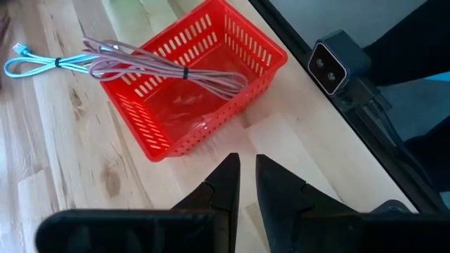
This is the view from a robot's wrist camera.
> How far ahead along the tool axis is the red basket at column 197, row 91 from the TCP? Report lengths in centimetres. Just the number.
17.7
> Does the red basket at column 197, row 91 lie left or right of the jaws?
left
